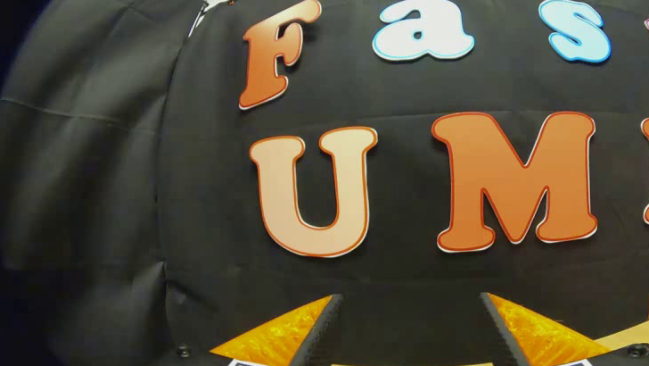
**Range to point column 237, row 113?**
about 0.690 metres

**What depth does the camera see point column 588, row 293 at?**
about 0.340 metres

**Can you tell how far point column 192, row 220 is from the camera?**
about 0.717 metres

